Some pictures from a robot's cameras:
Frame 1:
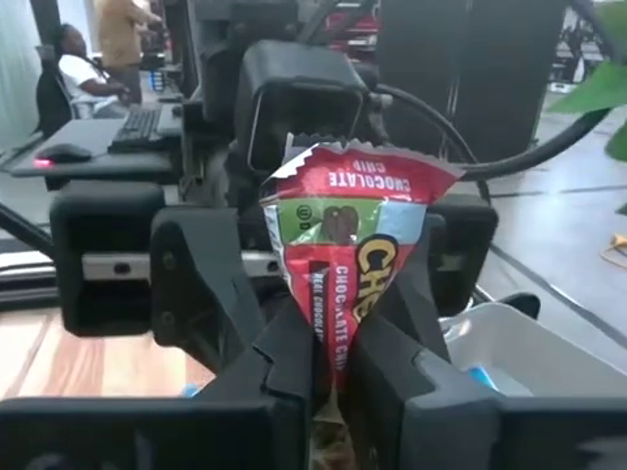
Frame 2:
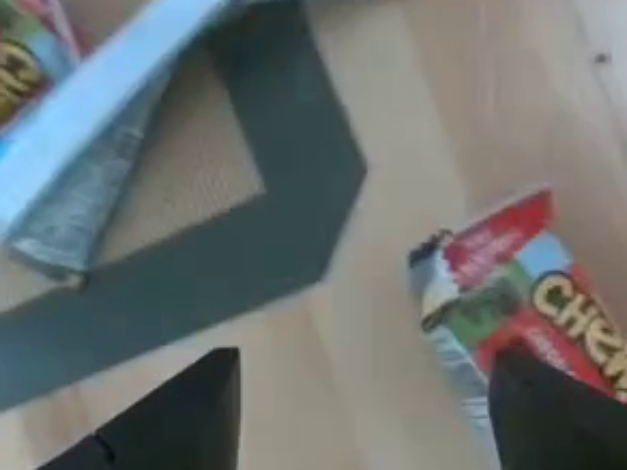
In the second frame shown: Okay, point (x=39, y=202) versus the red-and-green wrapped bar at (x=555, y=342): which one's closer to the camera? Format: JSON {"result": "red-and-green wrapped bar at (x=555, y=342)"}
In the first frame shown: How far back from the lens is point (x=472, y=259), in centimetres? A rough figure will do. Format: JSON {"result_cm": 21}
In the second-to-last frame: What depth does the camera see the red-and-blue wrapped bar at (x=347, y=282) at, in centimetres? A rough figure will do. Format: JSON {"result_cm": 9}
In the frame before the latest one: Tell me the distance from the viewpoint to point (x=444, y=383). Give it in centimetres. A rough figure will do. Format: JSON {"result_cm": 6}
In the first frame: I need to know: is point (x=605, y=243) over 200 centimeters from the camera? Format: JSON {"result": true}
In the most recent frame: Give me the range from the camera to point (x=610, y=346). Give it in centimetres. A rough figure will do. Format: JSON {"result_cm": 14}
